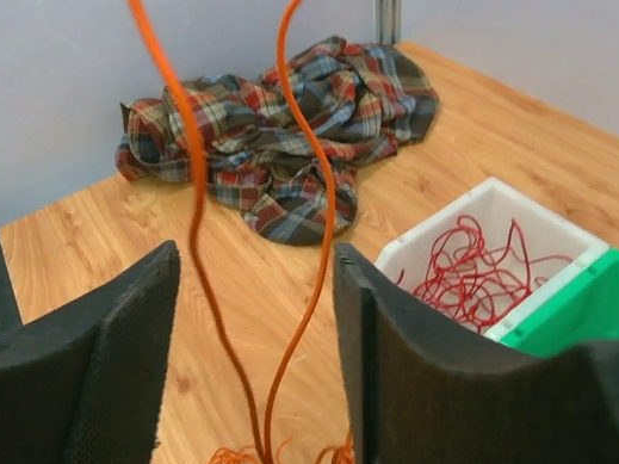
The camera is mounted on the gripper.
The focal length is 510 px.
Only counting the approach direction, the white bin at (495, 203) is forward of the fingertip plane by 22 cm.
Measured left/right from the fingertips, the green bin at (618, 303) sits 29 cm to the right.
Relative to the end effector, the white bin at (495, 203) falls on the right.
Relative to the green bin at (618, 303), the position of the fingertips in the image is higher.
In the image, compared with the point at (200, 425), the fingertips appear higher.
